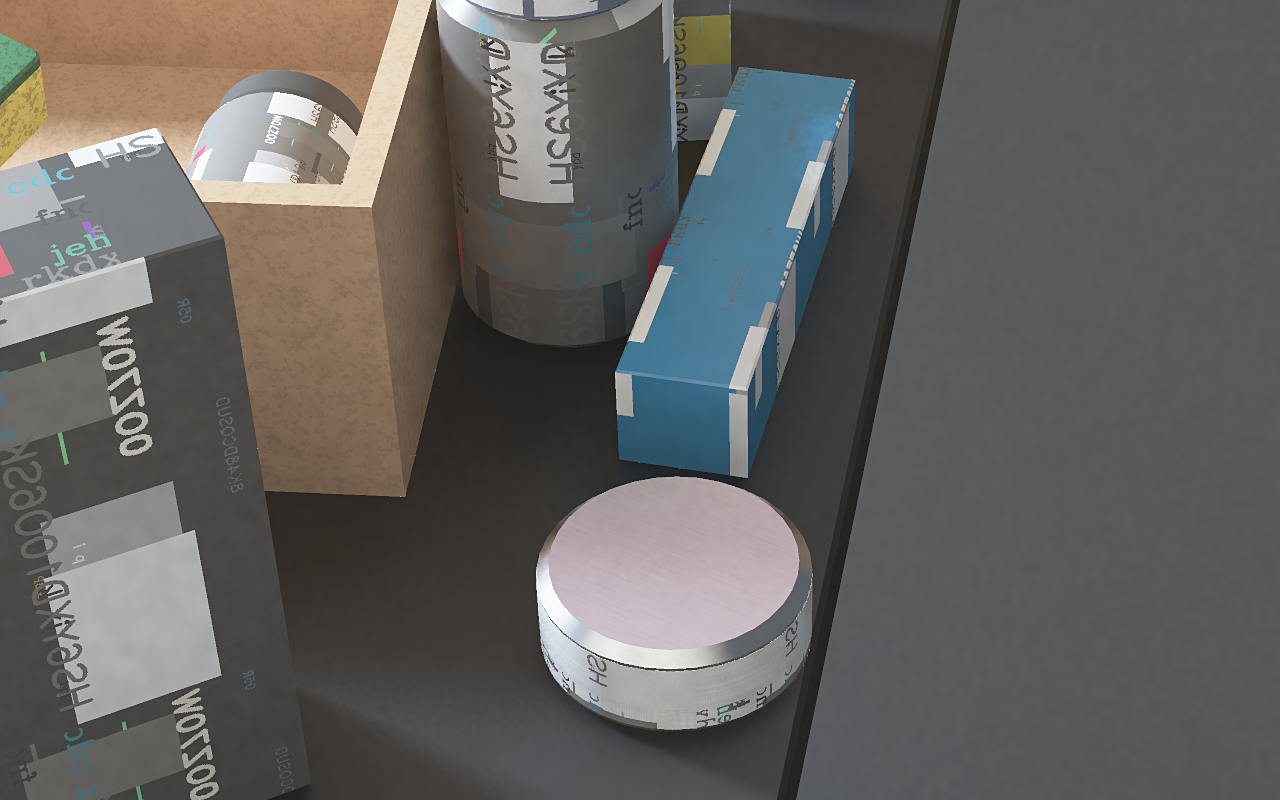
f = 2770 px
Please tell me the depth of the point at x=690, y=671 as seen from the camera. Give it in centimetres. Just the number.

82.0

Quick one: the point at x=891, y=721 nearer the lens than the box at pixel x=736, y=275? Answer yes or no.

no

Depth of the can at pixel x=675, y=603 from the viewer, in centimetres? Just the number.

83.5

How far away from the viewer does the point at x=683, y=119 sit, in centimetres? Just the number.

107.3

